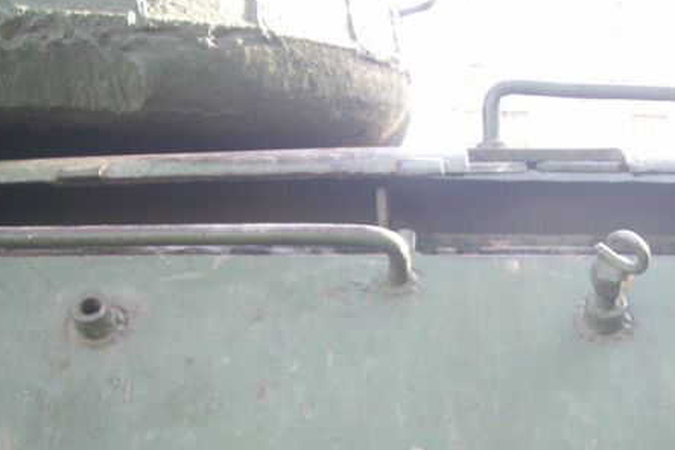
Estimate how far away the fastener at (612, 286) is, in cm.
148.9
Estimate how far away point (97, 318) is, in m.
1.49
